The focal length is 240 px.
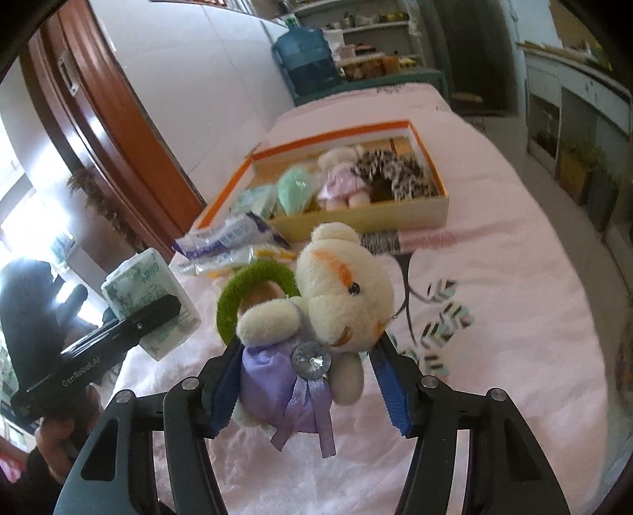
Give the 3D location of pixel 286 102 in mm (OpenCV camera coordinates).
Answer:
(-124, -791, 948)

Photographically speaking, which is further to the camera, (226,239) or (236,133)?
(236,133)

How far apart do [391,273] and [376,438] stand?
129mm

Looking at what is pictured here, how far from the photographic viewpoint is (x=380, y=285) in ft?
0.312

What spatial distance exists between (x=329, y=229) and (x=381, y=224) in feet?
0.413

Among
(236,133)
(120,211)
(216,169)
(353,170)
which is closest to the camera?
(353,170)

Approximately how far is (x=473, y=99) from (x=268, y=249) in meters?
2.004

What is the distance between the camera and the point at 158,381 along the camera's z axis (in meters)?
0.198

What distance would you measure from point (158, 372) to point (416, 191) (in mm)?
319

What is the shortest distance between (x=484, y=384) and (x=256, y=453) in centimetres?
16.0

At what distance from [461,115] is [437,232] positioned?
2.190 meters

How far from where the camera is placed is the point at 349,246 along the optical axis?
0.338ft

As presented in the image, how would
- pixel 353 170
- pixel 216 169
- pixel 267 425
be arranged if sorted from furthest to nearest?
pixel 216 169, pixel 353 170, pixel 267 425

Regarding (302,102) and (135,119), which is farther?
(302,102)

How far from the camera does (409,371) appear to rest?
0.080m

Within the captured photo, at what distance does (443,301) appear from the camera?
16.4 cm

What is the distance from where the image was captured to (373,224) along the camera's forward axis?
22.4cm

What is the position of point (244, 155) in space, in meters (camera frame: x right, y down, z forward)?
(-0.188, -0.320, 0.604)

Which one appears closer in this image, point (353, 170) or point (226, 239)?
point (226, 239)

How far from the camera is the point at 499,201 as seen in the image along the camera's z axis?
20.0cm

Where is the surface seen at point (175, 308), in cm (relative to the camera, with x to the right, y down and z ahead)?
(-10.7, 2.9, 16.7)

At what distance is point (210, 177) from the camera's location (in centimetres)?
47.4

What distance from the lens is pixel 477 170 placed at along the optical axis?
24.2 centimetres
